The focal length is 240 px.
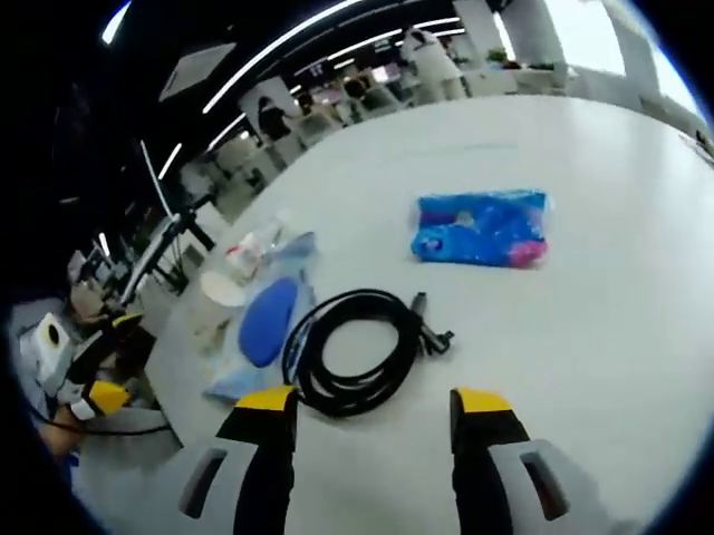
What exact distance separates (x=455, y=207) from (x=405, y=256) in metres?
0.070

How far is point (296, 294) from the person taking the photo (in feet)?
0.809

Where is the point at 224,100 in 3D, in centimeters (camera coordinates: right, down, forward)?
(-285.6, -350.6, 301.0)

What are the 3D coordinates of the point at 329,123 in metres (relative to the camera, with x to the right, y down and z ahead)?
(-0.467, -1.839, 2.346)

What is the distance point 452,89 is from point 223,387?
2.940 m

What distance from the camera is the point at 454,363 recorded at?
0.469 ft

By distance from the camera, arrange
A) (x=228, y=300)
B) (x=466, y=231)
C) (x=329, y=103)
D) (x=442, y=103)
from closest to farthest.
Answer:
(x=466, y=231)
(x=228, y=300)
(x=442, y=103)
(x=329, y=103)

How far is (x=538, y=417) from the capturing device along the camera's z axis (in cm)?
9.5

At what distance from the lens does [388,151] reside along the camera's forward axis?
46.6 cm

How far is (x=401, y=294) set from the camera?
7.93 inches

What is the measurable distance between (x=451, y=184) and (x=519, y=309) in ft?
0.664

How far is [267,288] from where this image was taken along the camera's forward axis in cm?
27.2

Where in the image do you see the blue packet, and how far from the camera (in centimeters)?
[482, 229], 19.7 centimeters

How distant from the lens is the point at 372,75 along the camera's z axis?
2112 mm

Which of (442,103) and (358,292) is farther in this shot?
(442,103)

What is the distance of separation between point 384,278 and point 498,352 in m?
0.124

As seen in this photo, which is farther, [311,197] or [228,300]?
[311,197]

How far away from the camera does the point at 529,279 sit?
0.157 meters

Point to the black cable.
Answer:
[351, 347]
